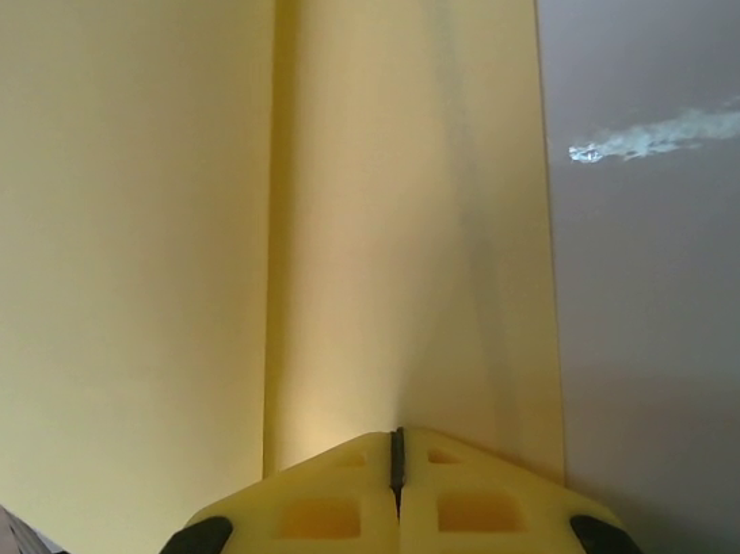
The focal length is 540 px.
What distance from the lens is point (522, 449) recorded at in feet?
0.251

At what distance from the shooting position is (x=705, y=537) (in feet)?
0.202

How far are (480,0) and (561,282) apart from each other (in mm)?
35

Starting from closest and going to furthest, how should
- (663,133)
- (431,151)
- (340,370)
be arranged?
(663,133)
(431,151)
(340,370)

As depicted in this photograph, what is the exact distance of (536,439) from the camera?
0.074 m

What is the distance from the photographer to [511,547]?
2.27 inches

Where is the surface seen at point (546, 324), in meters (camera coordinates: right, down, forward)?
(0.023, 0.006, 0.068)

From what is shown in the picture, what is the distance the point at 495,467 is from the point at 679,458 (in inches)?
0.93

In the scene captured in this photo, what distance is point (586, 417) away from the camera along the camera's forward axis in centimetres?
6.8

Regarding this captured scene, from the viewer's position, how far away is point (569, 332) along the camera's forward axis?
0.216ft

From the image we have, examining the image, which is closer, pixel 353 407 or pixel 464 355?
pixel 464 355

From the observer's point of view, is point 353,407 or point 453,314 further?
point 353,407

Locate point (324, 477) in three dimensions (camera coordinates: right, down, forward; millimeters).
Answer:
(-6, 27, 74)

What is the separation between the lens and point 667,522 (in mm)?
64

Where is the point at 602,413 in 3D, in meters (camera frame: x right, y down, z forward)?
(0.029, 0.017, 0.066)

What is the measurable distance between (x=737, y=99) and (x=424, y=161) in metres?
0.038

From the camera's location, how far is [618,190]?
0.186 ft

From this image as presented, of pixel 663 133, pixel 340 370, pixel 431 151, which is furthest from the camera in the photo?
pixel 340 370

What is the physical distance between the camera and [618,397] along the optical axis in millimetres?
64

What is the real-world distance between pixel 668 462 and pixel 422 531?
3.0cm

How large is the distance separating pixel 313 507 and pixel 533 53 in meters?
0.063
